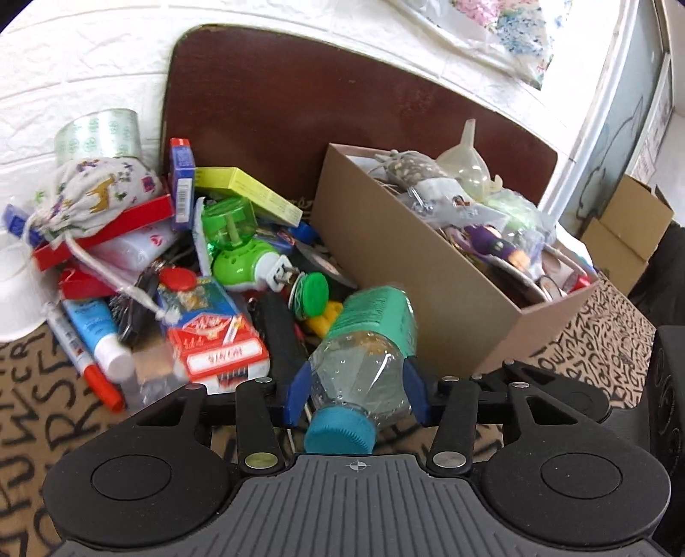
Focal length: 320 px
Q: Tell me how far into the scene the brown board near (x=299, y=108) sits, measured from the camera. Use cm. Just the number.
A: 32.8
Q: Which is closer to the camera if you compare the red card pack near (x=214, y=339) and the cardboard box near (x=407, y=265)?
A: red card pack
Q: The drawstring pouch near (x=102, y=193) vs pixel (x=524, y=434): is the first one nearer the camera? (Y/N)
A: N
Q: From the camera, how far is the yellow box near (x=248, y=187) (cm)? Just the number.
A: 27.1
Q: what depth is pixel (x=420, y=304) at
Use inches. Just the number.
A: 11.0
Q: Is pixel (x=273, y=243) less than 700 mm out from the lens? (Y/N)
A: Y
